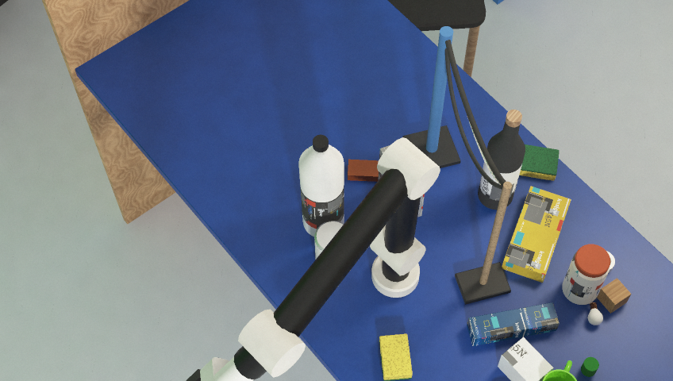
> Determine whether the bottle at (505, 159) is located at a distance greater than 5ft from the camera.
(a) Yes
(b) No
(a)
> Can you tell if the block at (613, 295) is closer to the camera than point (156, 316)?
(a) No
(b) Yes
(b)
> Taking 3ft as the threshold, is point (289, 298) beyond it from the camera?
(a) Yes
(b) No
(a)
> Estimate the camera's range to point (398, 40).
(a) 8.3ft
(b) 13.8ft
(a)
